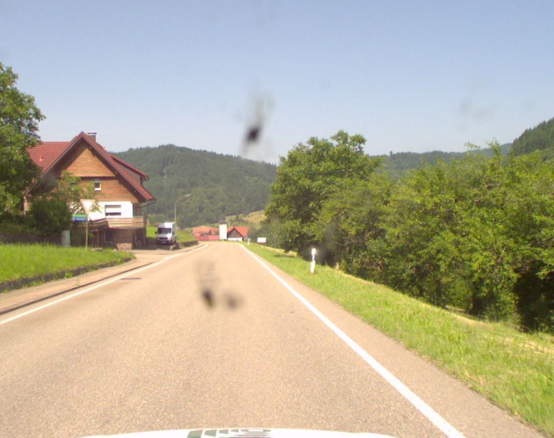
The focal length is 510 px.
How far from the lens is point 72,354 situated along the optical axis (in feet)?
21.1

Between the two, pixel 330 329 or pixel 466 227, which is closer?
pixel 330 329

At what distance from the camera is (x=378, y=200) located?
24.3m

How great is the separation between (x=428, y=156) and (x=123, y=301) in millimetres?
10033

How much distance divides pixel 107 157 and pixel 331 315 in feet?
146

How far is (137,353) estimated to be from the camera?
21.4 ft

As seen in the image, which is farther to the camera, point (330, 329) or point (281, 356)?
point (330, 329)

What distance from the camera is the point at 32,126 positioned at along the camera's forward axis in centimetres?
3325

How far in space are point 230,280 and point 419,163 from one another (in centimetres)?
706

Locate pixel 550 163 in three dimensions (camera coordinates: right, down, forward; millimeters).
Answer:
(9387, -1904, 19235)

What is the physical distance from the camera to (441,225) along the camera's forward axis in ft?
56.6

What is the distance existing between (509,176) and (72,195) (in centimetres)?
3410

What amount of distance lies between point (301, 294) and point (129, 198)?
41.5 meters

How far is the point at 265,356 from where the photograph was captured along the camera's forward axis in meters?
6.38

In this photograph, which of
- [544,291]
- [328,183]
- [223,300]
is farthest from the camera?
[328,183]

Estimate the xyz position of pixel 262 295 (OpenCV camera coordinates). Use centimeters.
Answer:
(-43, 191, 1301)

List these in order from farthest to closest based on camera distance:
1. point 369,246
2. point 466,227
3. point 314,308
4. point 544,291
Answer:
point 369,246 > point 544,291 > point 466,227 > point 314,308

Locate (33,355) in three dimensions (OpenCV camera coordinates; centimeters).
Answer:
(-323, 177, 641)

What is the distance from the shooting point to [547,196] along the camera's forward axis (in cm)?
1491

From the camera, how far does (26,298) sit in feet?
39.5

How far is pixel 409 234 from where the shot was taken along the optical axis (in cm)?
1881

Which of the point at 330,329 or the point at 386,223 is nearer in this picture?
the point at 330,329

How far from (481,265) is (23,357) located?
11.8m
